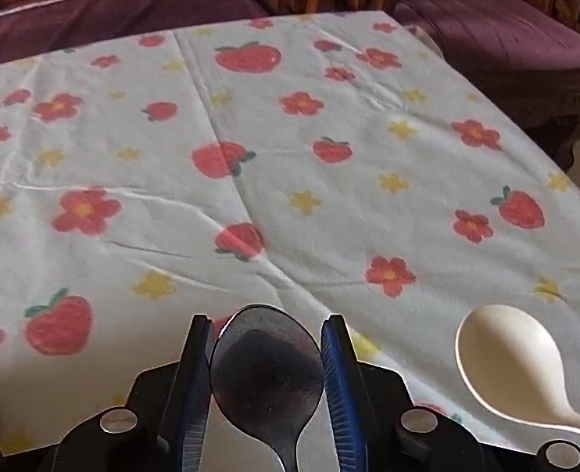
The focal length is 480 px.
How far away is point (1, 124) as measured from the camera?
436mm

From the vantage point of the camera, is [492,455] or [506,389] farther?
[506,389]

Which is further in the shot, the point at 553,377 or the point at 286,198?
the point at 286,198

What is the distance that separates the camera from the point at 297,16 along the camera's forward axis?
0.637 meters

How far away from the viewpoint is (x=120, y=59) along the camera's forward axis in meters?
0.531

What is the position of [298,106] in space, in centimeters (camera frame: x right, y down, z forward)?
(0.9, -13.2, 47.8)

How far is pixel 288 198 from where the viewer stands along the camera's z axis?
38.7cm

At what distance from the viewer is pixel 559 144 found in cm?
116.6

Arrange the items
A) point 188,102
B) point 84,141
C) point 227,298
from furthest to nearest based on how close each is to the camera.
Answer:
point 188,102
point 84,141
point 227,298

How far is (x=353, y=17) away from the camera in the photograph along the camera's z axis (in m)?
0.652

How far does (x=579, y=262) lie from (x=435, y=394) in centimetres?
19.0

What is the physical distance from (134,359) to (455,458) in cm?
24.8

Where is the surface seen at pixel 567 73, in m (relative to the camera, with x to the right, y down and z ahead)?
(0.662, -0.374, 0.957)

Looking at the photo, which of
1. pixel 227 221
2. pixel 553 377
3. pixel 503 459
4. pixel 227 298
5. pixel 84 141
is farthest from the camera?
pixel 84 141

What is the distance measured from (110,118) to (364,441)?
1.445 feet

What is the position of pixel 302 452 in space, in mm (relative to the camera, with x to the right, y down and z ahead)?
(8, 122, 252)

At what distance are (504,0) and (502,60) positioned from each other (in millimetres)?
368

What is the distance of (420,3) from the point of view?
3.077ft

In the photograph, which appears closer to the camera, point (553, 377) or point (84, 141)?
point (553, 377)

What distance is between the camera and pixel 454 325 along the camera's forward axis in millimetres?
315

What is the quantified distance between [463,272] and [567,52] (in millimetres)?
869

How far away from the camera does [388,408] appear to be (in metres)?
0.090

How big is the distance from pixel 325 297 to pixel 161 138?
220mm
